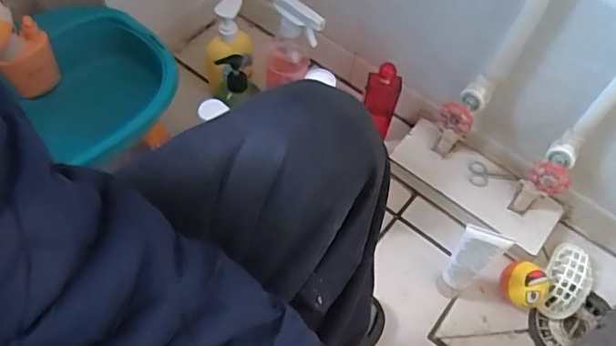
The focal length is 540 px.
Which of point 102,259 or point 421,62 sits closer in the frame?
point 102,259

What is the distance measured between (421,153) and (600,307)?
349mm

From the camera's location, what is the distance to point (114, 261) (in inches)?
10.77

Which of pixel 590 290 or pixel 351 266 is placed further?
pixel 590 290

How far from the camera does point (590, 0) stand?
60.4 centimetres

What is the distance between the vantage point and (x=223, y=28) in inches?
32.52

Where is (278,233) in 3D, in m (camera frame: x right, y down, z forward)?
(-0.019, 0.039, 0.346)

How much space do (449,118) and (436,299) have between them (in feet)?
0.858

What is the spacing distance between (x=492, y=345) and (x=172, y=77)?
0.586 metres

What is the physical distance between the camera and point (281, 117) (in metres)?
0.348

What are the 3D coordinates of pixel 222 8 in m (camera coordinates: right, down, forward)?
(-0.127, -0.245, 0.798)

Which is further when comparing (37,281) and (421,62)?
(421,62)

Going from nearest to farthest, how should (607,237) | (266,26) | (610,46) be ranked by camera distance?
(610,46)
(607,237)
(266,26)

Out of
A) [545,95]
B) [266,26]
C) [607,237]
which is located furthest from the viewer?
[266,26]

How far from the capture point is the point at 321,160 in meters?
0.339

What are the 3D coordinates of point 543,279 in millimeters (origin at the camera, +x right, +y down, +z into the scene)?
(327, 147, 745)

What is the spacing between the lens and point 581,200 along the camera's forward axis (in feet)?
2.642

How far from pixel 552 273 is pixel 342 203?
1.921 feet

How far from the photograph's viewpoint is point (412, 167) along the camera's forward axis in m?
0.855

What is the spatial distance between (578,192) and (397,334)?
1.126 feet

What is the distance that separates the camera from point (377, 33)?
85.6 centimetres

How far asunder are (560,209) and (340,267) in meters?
0.565

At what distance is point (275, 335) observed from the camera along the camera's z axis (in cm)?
33.3
